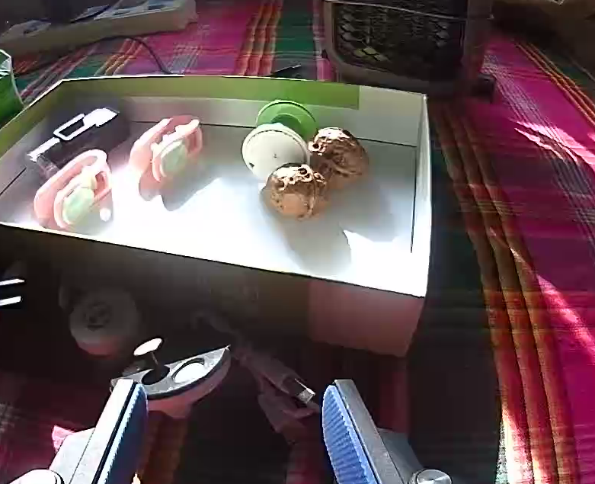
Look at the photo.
1. depth from camera for the spot at pixel 446,314
Measure in cm. Digits only.
18
2. depth from camera for the spot at pixel 20,153
Measure in cm. Digits only.
26
3. depth from camera for the spot at pixel 183,267
Measure in cm. Digits only.
16
4. depth from camera for the spot at pixel 414,472
Measure in cm. Digits only.
8
5. depth from camera for the spot at pixel 502,262
Measure in cm. Digits only.
20
6. depth from camera for the spot at pixel 255,19
Measure in cm. Digits only.
47
7. I need the actual distance from the spot at pixel 255,19 to the spot at pixel 502,262, not the on-screen one. Measure in cm. Digits only.
39
8. I need to know if the spot at pixel 395,203 is closer than 10 cm to the camera.
no
